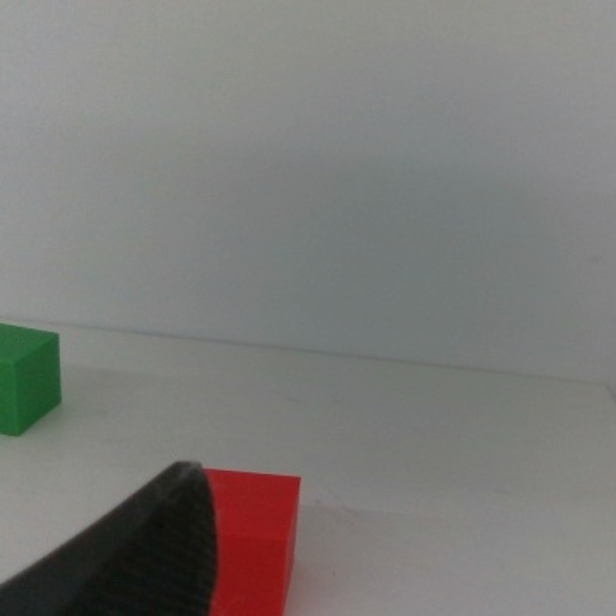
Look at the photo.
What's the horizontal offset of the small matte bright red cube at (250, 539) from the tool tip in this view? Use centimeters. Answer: Roughly 7.8 cm to the left.
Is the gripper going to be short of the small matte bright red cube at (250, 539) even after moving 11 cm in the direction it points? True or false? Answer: True
